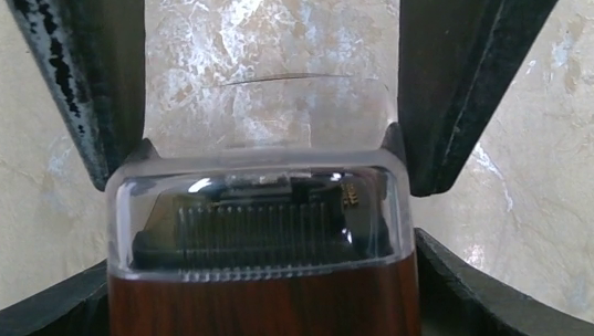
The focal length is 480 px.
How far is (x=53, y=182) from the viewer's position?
0.258 meters

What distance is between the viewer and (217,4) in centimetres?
25.6

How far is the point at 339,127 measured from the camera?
253 mm

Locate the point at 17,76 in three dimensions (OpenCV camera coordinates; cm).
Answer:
(-15.0, -4.9, 25.9)

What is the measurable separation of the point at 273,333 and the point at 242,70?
0.680ft

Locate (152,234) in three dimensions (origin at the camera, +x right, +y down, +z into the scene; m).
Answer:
(-0.020, 0.009, 0.067)

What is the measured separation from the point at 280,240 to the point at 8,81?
0.253 m

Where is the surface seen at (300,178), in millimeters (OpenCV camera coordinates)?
(1, 1, 65)

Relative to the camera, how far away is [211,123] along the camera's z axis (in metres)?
0.257

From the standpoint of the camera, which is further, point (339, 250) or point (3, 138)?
point (3, 138)

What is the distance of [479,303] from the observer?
0.085 m

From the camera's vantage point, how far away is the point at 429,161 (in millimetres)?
77

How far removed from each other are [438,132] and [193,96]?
7.98 inches

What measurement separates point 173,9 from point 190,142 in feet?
0.237

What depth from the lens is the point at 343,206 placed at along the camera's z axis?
2.55 inches

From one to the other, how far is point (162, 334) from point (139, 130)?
3.2 cm

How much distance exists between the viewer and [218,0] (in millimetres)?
256

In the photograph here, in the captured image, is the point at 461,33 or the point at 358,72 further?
the point at 358,72

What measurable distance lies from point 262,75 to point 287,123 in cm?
2.9

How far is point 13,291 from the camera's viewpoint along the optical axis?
0.259m
